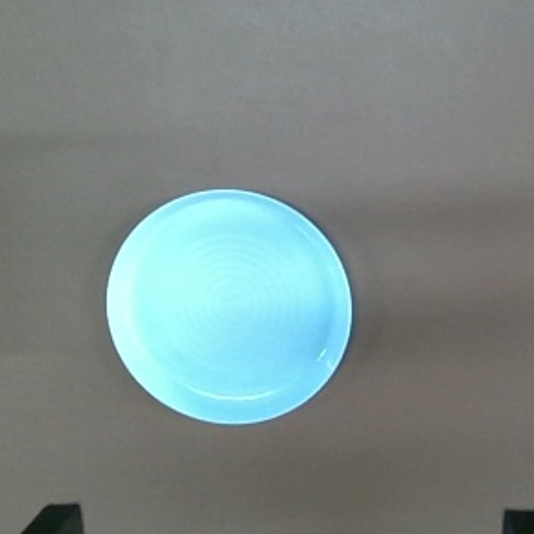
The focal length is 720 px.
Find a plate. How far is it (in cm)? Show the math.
Pixel: (229, 291)
Edges: (107, 306), (350, 306)
Apparent size = 350 - 107 = 243 px
Real size ≈ 18.8 cm
Distance = focal length * real size / apparent size = 720 * 18.8 / 243 = 55.7 cm
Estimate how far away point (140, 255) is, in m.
0.543
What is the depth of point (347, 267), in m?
0.546
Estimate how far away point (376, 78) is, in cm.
51.4
